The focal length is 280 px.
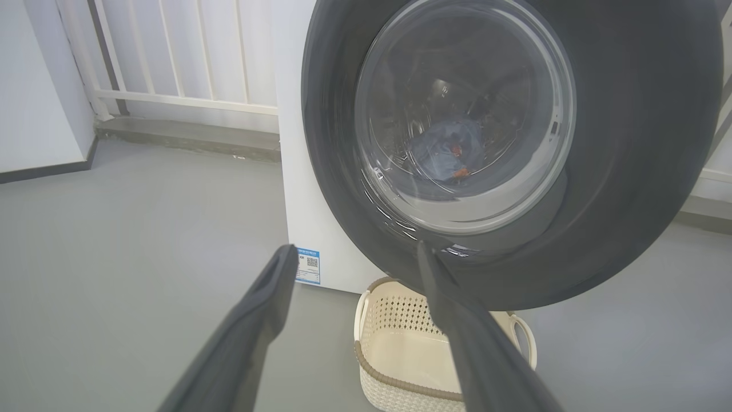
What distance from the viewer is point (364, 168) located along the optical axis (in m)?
0.509

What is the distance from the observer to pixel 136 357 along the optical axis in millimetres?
529

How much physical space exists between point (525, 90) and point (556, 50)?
63 millimetres

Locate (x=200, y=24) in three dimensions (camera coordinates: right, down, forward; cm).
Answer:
(-71.6, -83.2, 112.5)

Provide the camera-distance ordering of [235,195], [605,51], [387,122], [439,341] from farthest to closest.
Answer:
[235,195] > [439,341] > [387,122] > [605,51]

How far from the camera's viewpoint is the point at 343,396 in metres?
0.506

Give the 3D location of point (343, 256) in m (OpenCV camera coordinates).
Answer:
(-0.059, 0.082, 0.640)

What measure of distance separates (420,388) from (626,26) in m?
0.554

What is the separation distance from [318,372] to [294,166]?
405 mm

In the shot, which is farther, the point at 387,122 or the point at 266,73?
the point at 266,73

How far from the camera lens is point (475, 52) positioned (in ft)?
1.360

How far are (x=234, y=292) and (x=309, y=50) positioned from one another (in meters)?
0.579

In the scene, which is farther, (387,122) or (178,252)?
(178,252)

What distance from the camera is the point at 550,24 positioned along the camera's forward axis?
362 mm

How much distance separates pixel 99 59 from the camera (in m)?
1.260

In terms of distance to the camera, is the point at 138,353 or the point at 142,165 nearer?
the point at 138,353

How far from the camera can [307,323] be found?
2.092ft

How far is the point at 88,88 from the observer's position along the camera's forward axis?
1295mm

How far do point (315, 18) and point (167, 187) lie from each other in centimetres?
105.9

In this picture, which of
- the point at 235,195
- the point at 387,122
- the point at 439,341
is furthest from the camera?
the point at 235,195

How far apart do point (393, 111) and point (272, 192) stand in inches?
31.72

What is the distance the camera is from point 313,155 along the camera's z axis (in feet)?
1.622

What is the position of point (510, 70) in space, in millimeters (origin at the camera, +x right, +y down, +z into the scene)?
(216, -231, 418)
